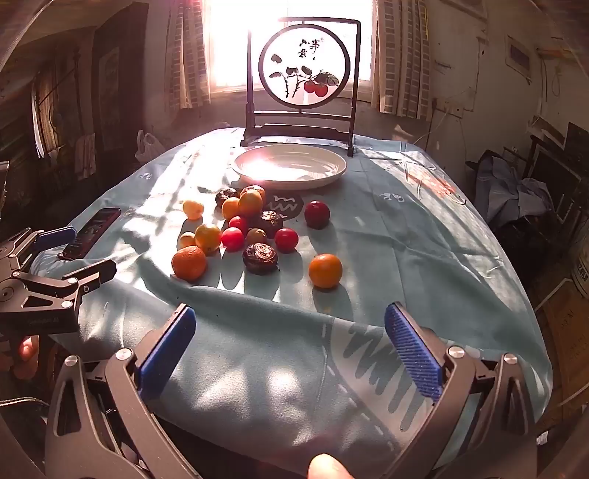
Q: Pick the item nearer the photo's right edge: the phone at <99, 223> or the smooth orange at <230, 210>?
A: the smooth orange
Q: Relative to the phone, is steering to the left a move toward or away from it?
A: toward
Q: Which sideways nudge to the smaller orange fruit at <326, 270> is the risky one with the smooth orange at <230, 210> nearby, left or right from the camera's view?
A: left
